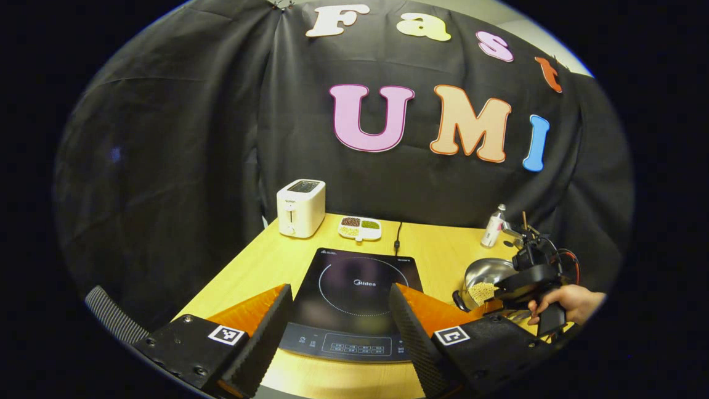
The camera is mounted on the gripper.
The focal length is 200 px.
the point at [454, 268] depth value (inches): 20.0
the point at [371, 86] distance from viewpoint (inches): 23.9
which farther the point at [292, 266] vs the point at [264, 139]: point at [264, 139]
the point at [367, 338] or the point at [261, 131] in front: point at [367, 338]
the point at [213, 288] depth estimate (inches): 12.6
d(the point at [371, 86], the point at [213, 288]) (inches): 33.3
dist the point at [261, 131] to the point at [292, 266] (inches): 24.3
